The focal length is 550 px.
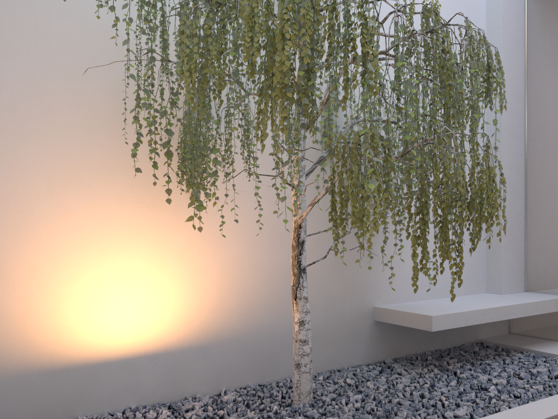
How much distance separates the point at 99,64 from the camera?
338 centimetres

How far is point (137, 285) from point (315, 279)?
1.10 metres

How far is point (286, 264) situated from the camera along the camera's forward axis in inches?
148

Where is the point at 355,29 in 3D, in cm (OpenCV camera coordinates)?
(29, -70, 221)

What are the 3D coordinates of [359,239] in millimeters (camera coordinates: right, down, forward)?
(535, 198, 3744)

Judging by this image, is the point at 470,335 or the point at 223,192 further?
the point at 470,335

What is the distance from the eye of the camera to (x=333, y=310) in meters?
3.87

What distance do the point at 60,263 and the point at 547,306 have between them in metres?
3.20

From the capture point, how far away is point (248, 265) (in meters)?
3.65

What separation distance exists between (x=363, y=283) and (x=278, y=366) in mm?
822

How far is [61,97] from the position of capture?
330cm

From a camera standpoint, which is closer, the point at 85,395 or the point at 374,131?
the point at 374,131

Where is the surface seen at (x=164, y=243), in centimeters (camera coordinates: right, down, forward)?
(-63, 20, 346)

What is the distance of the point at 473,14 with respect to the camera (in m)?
4.53

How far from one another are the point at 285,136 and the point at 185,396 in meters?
1.95

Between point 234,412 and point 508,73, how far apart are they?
335 centimetres

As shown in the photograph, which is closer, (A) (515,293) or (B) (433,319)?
(B) (433,319)

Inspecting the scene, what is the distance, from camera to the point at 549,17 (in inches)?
169

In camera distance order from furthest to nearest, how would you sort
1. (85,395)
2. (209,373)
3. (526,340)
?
(526,340)
(209,373)
(85,395)

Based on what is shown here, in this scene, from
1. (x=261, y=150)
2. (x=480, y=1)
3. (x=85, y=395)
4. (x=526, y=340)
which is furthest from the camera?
(x=480, y=1)

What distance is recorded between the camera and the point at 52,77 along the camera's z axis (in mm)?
3288

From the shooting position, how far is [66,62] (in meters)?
3.32

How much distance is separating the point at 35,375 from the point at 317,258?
5.50 feet
